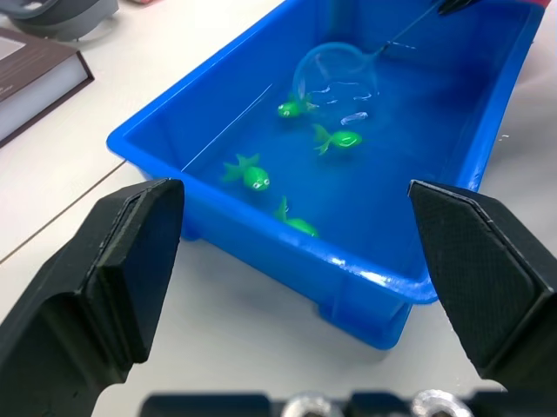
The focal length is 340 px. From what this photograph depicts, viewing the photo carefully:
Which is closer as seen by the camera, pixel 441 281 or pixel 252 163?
pixel 441 281

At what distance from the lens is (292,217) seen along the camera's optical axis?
22.9cm

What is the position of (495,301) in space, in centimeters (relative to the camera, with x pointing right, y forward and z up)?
(4.2, 6.2, -1.8)

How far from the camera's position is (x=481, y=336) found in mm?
66

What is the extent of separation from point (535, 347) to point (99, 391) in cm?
7.9

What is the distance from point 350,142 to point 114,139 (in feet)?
0.53

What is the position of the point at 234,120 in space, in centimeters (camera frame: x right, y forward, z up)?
(-3.3, 27.6, 7.0)

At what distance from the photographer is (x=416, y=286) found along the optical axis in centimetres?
13.4

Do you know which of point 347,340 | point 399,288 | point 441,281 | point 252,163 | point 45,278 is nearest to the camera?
point 45,278

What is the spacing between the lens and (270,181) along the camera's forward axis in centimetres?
24.5

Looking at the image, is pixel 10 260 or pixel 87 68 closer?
pixel 10 260

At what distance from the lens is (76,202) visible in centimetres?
27.3

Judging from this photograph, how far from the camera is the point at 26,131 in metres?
0.35

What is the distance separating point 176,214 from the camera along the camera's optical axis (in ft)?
0.29

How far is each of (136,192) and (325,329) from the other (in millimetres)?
159

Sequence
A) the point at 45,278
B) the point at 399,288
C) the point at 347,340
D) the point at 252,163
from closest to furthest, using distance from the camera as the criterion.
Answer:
the point at 45,278
the point at 399,288
the point at 347,340
the point at 252,163

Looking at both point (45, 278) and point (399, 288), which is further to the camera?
point (399, 288)

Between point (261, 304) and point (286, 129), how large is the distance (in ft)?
0.46

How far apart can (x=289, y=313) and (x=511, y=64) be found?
0.22m

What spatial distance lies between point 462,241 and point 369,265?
7.1 centimetres

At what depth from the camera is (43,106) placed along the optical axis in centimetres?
36.1

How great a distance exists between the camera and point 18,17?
0.40 meters

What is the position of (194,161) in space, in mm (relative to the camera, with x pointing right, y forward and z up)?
(-60, 256, 34)
